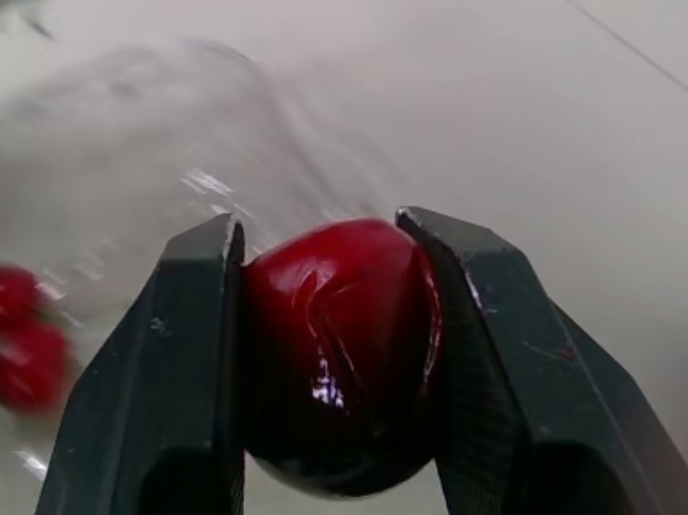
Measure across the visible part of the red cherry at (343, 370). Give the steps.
Actual span ≈ 3.0 cm
Endpoints: (343, 222), (343, 494)
Apparent span = 494 - 222 = 272 px
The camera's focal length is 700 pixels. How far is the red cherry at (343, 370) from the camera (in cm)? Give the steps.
Distance = focal length * actual span / apparent span = 700 * 3.0 / 272 = 7.7 cm
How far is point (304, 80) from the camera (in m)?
0.338
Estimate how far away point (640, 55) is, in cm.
32.1
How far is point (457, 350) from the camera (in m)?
0.073
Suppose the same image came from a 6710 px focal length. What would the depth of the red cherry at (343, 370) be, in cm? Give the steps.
Distance = focal length * actual span / apparent span = 6710 * 3.0 / 272 = 74.0 cm
